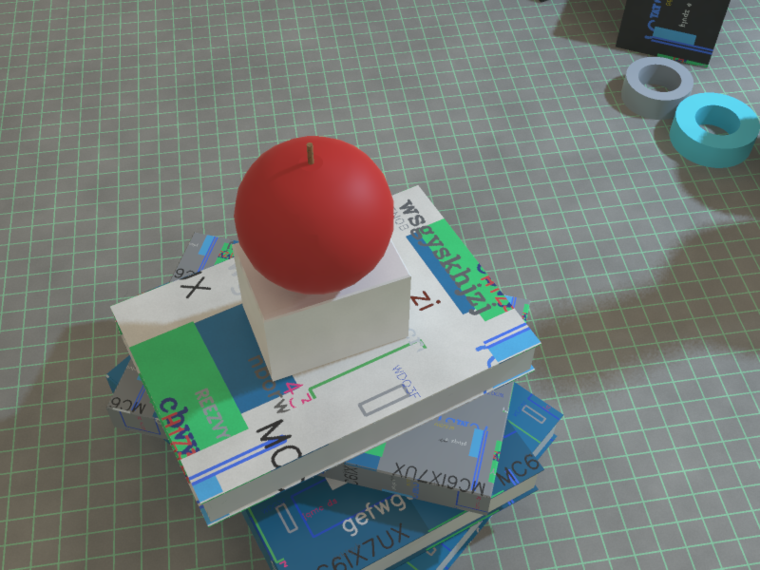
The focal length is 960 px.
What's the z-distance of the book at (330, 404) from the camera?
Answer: I'd say 45.6 cm.
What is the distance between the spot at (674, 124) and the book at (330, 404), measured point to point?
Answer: Around 38.0 cm, point to point.
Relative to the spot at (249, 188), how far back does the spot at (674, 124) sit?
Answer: 29.7 cm farther.
